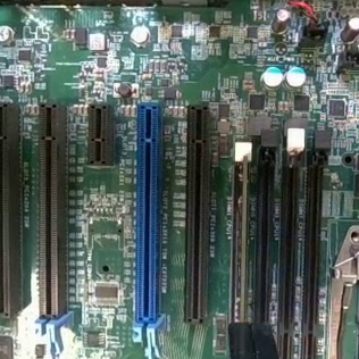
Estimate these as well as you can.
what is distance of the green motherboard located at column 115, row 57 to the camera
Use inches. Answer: Roughly 7.7 inches.
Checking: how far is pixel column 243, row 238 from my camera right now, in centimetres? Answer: Roughly 18.6 centimetres.
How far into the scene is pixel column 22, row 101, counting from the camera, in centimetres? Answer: Roughly 19.9 centimetres.
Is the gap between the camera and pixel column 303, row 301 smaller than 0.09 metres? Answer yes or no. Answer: No.
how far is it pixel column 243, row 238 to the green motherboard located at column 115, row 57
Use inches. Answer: Roughly 3.7 inches.
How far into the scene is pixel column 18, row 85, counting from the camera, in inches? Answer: Roughly 7.8 inches.
